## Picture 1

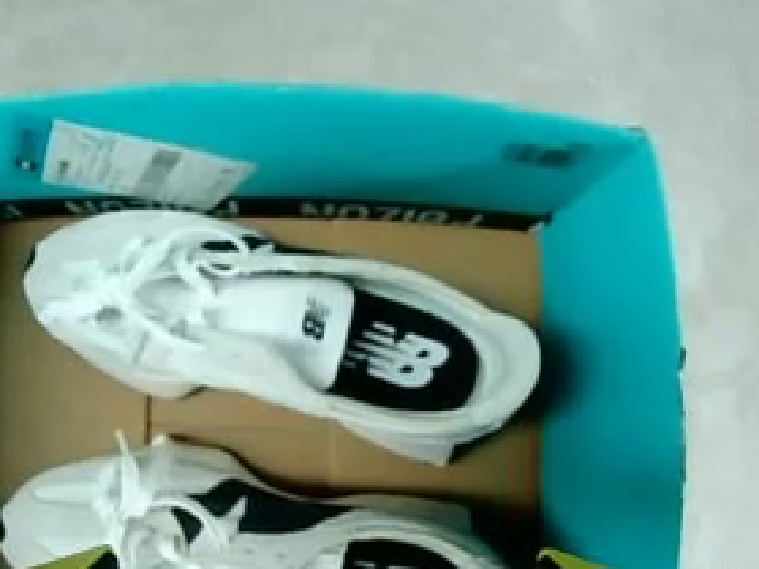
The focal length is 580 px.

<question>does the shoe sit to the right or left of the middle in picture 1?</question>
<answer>Left</answer>
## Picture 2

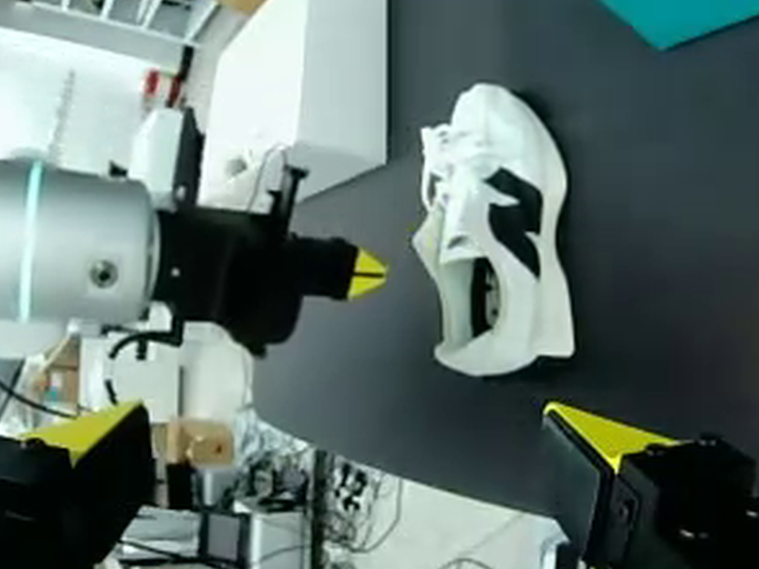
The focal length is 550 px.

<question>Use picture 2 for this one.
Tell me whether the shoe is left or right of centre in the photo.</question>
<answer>Right</answer>
